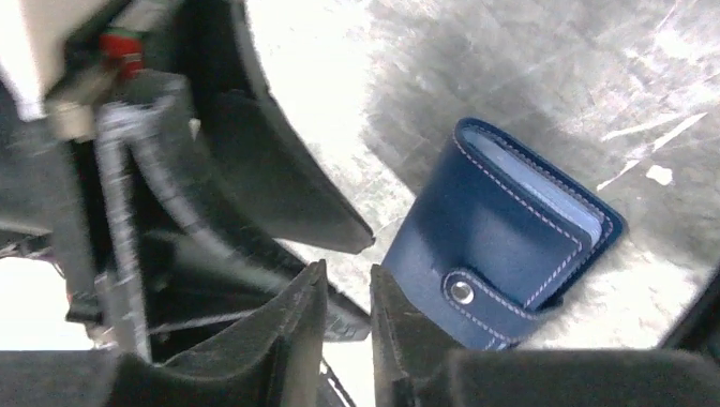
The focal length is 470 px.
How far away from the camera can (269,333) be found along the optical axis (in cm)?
8.7

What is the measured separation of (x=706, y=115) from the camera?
146 mm

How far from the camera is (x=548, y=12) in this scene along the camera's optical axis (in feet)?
0.557

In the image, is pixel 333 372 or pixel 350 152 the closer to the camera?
pixel 350 152

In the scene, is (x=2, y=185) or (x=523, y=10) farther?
(x=523, y=10)

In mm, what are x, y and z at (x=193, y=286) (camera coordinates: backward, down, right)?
(-150, 27, -54)

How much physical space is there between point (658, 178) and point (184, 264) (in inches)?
6.35

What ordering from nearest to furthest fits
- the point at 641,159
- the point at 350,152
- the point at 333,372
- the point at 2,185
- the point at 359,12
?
the point at 2,185, the point at 641,159, the point at 359,12, the point at 350,152, the point at 333,372

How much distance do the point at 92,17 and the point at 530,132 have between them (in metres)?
0.153

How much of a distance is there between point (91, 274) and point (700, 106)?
0.635ft

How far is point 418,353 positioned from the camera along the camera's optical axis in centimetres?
7.6

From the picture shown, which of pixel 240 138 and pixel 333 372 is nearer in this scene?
pixel 240 138

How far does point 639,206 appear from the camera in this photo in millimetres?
167

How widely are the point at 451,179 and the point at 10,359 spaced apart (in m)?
0.167

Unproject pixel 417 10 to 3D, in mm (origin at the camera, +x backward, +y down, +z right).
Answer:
(-206, -85, 25)

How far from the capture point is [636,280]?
0.573 ft

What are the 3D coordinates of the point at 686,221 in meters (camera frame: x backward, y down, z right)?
(-0.158, 0.006, 0.113)

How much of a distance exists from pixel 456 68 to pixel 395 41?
0.035 metres

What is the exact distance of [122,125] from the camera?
3.74 inches

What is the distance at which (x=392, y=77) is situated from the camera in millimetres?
226

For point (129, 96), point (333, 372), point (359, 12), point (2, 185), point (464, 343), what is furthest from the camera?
point (333, 372)

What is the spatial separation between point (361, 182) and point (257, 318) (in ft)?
0.563

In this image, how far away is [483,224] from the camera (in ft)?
0.590
